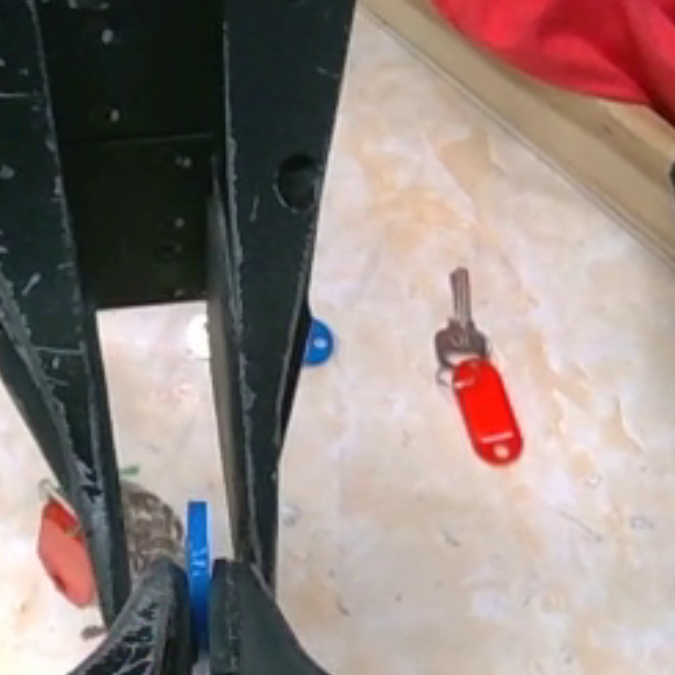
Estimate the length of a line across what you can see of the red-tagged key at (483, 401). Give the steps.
Physical size ≈ 4.7 cm
Edges: (469, 362), (506, 463)
Size in pixels = √((506 - 469)² + (463 - 362)²) = 108 px
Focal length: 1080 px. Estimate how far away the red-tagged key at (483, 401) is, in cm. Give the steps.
Depth = focal length · physical size / size in pixels = 1080 · 4.7 / 108 = 47.0 cm
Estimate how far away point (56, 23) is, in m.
0.17
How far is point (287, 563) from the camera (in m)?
0.43
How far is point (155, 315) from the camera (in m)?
0.47
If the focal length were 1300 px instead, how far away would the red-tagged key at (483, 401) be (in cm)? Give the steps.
Depth = focal length · physical size / size in pixels = 1300 · 4.7 / 108 = 56.6 cm
